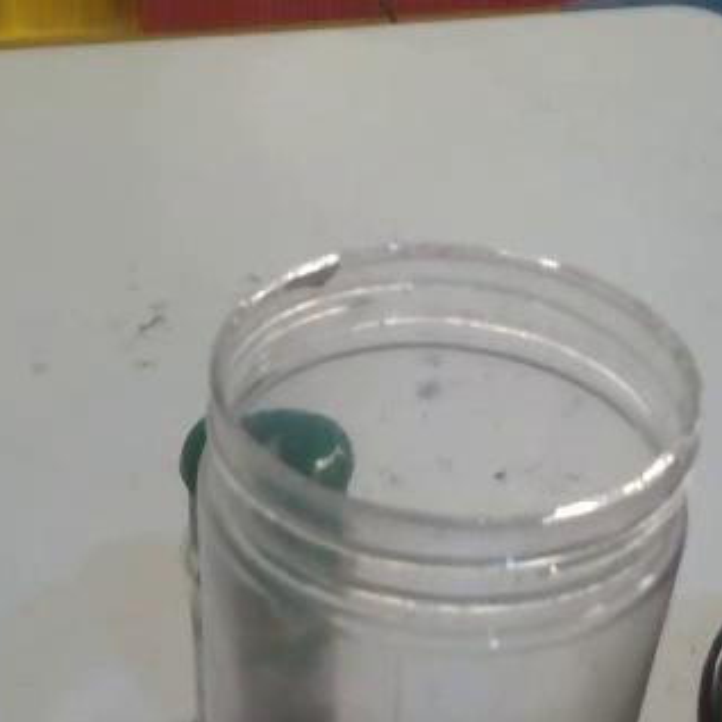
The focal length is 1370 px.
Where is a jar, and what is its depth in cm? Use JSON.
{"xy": [473, 591], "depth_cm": 15.6}
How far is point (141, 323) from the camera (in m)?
0.493
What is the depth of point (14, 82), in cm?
63.8
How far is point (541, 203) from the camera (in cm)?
55.9
